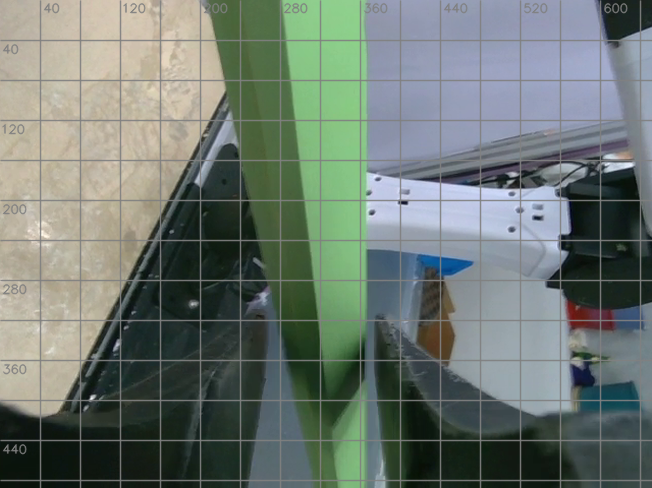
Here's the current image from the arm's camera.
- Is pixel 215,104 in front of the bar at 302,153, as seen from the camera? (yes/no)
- no
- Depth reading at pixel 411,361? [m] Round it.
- Roughly 0.10m.
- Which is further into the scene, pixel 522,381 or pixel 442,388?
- That's pixel 522,381.
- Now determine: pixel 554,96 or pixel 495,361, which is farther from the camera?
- Pixel 495,361 is deeper.
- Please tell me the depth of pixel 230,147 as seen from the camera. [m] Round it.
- Estimated at 0.49m.
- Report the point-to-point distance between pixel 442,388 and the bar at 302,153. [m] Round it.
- About 0.05m, straight-line.
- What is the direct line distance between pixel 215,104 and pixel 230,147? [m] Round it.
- Roughly 0.05m in a straight line.
